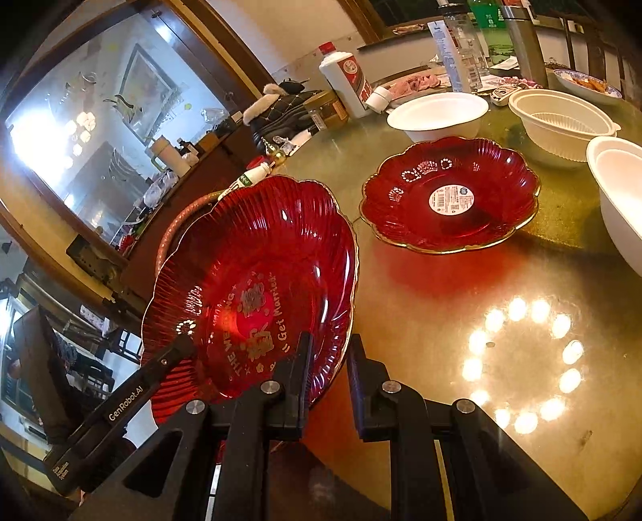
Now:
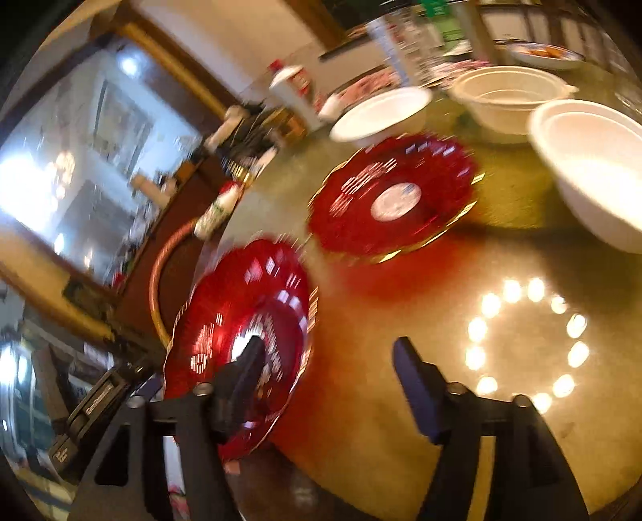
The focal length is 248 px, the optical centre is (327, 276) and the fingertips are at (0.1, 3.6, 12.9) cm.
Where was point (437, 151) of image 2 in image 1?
[496, 160]
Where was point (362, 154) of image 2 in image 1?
[421, 147]
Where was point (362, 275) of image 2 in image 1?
[410, 267]
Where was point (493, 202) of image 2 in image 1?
[540, 218]
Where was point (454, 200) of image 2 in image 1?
[511, 210]
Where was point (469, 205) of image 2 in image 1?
[528, 218]
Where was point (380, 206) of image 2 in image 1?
[435, 202]
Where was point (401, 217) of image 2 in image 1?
[456, 216]
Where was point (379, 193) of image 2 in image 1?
[435, 189]
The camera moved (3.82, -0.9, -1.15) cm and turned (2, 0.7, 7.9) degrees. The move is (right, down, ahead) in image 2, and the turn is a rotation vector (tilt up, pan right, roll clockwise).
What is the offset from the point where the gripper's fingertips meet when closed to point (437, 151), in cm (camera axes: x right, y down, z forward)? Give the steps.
Same point in image 1: (496, 160)
Lens distortion: too large to triangulate
Depth by eye ≈ 18.6 cm
Right of the camera ≈ 9.8 cm
Down from the camera ≈ -11.2 cm
Offset = (right, down, depth) - fingertips = (9.8, -11.2, 18.6) - (0.1, 3.6, 12.9) = (9.7, -14.8, 5.7) cm
Between the fingers? no
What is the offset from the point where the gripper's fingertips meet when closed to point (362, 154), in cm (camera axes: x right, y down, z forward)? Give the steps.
Same point in image 1: (421, 147)
Lens distortion: too large to triangulate
Depth by eye ≈ 23.7 cm
Right of the camera ≈ 3.7 cm
Down from the camera ≈ -12.9 cm
Offset = (right, down, depth) - fingertips = (3.7, -12.9, 23.7) - (0.1, 3.6, 12.9) = (3.6, -16.5, 10.8) cm
Between the fingers? no
